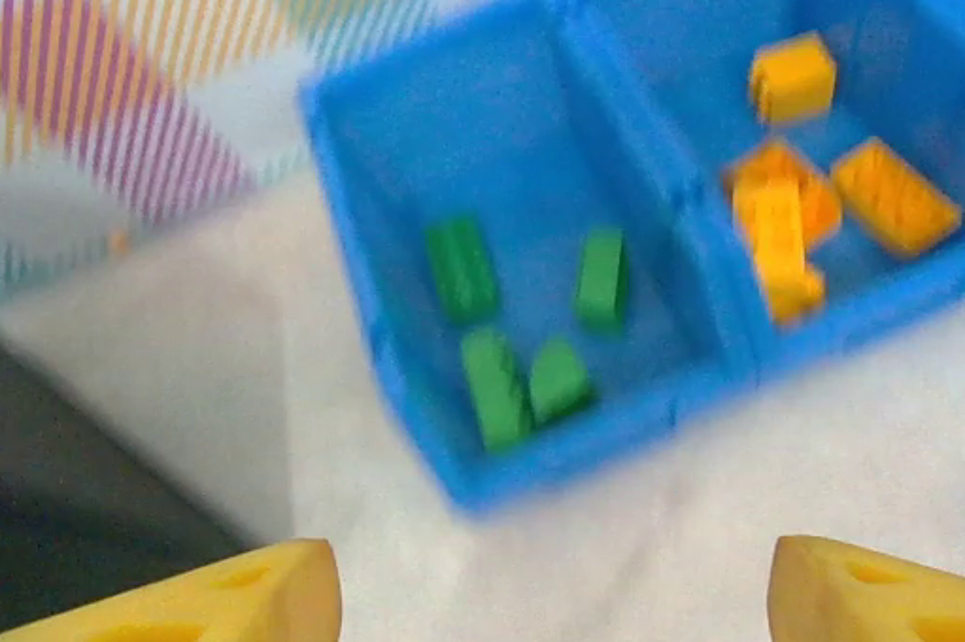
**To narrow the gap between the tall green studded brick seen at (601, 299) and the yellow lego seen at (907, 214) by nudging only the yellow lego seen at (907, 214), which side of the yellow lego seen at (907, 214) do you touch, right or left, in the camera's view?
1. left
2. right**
2.

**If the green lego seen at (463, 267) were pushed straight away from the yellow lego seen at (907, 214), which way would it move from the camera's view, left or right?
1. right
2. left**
2.

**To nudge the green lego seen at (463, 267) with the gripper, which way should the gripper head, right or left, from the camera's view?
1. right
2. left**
2.

